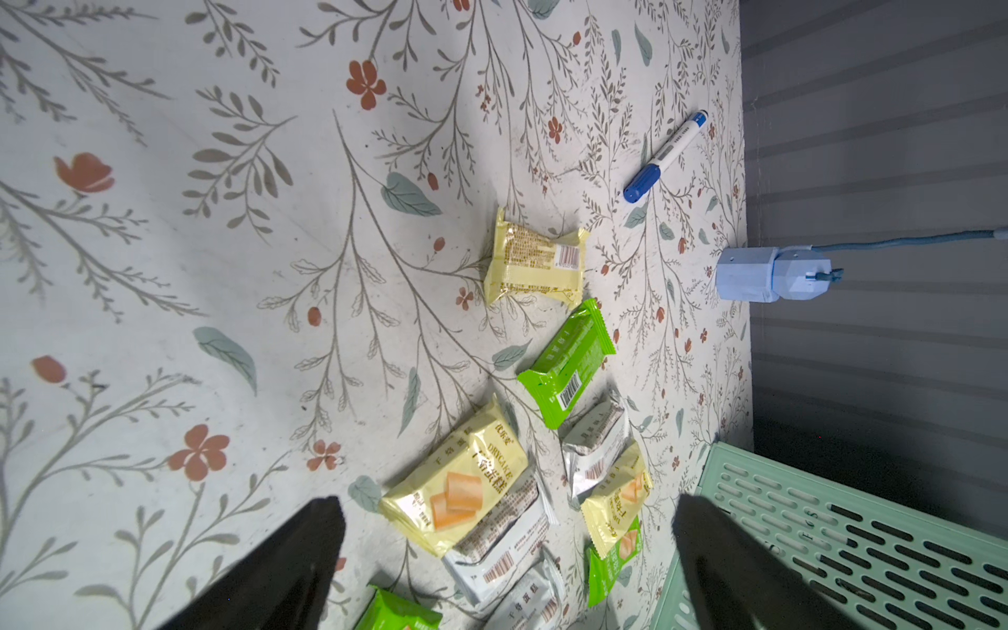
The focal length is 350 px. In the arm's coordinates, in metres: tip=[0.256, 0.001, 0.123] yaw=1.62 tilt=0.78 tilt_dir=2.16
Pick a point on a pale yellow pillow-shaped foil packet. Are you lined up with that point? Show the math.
Pale yellow pillow-shaped foil packet: at (436, 506)
Where the gripper would land if lowered straight down: (361, 404)
Gap right in the picture ≈ 0.030 m
Gap up in the picture ≈ -0.056 m
Picture right, in the arm's axes = (cos(yaw), sin(yaw)) = (cos(1.62), sin(1.62)) = (-0.049, 0.999)
Picture up, in the arm's axes = (-sin(yaw), cos(yaw)) = (-0.999, -0.049)
Move = gap right × picture right + gap up × picture up = 0.030 × (-0.049, 0.999) + (-0.056) × (-0.999, -0.049) = (0.054, 0.033) m
New position = tip + move = (0.256, 0.001) + (0.054, 0.033) = (0.310, 0.034) m
Length of the move = √(0.054² + 0.033²) = 0.063 m
Lined up (within 0.02 m)? 0.063 ≥ 0.02, so no
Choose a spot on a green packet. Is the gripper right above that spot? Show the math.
Green packet: at (558, 377)
Where the gripper would land if lowered straight down: (361, 404)
Gap right in the picture ≈ 0.124 m
Gap up in the picture ≈ -0.004 m
Picture right, in the arm's axes = (cos(yaw), sin(yaw)) = (cos(1.62), sin(1.62)) = (-0.049, 0.999)
Picture up, in the arm's axes = (-sin(yaw), cos(yaw)) = (-0.999, -0.049)
Move = gap right × picture right + gap up × picture up = 0.124 × (-0.049, 0.999) + (-0.004) × (-0.999, -0.049) = (-0.002, 0.124) m
New position = tip + move = (0.256, 0.001) + (-0.002, 0.124) = (0.254, 0.125) m
Length of the move = √((-0.002)² + 0.124²) = 0.124 m
Lined up (within 0.02 m)? 0.124 ≥ 0.02, so no
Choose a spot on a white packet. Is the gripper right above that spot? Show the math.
White packet: at (529, 607)
Where the gripper would land if lowered straight down: (361, 404)
Gap right in the picture ≈ 0.106 m
Gap up in the picture ≈ -0.159 m
Picture right, in the arm's axes = (cos(yaw), sin(yaw)) = (cos(1.62), sin(1.62)) = (-0.049, 0.999)
Picture up, in the arm's axes = (-sin(yaw), cos(yaw)) = (-0.999, -0.049)
Move = gap right × picture right + gap up × picture up = 0.106 × (-0.049, 0.999) + (-0.159) × (-0.999, -0.049) = (0.154, 0.114) m
New position = tip + move = (0.256, 0.001) + (0.154, 0.114) = (0.410, 0.115) m
Length of the move = √(0.154² + 0.114²) = 0.192 m
Lined up (within 0.02 m)? 0.192 ≥ 0.02, so no
